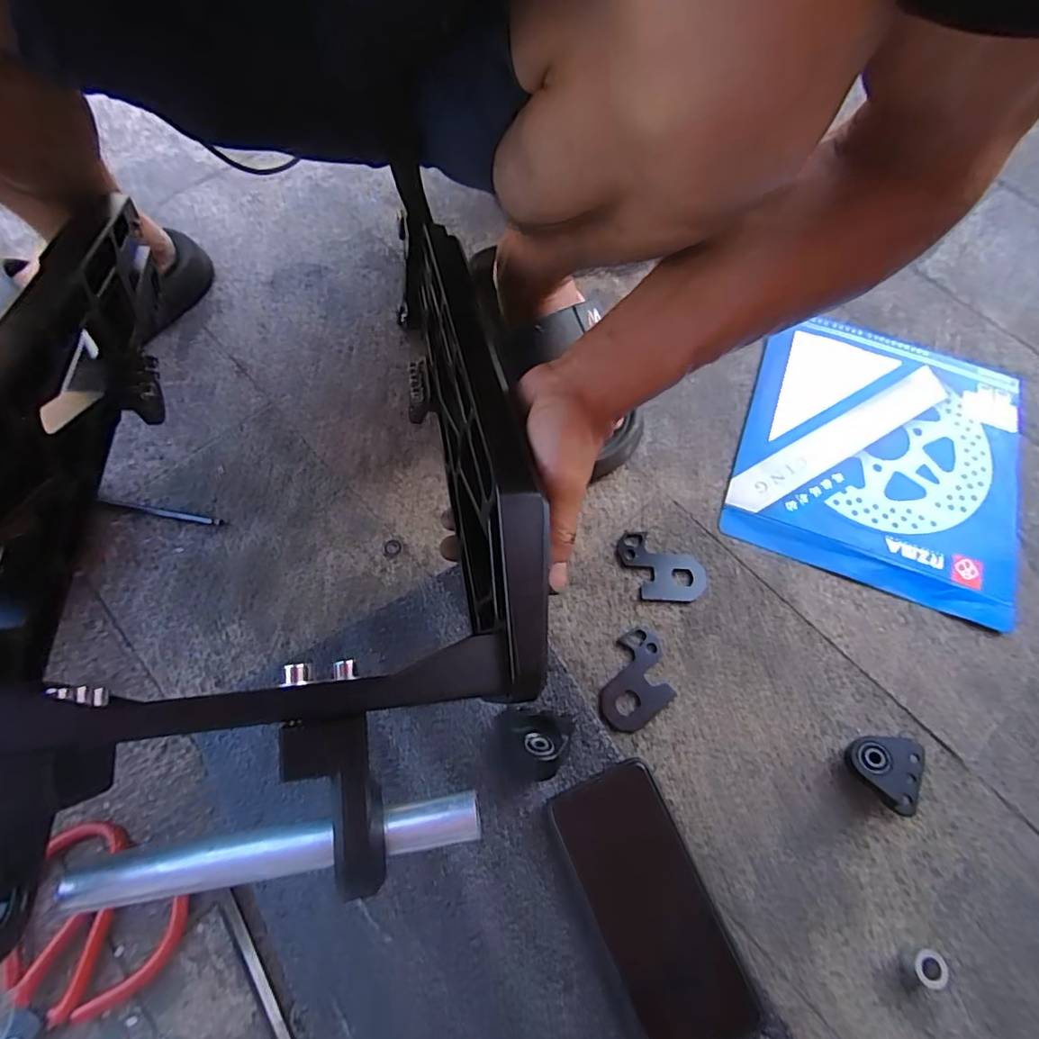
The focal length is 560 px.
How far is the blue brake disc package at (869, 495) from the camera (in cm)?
51.3
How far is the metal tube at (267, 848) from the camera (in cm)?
23.7
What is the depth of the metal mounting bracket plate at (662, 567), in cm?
46.0
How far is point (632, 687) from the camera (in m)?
0.43
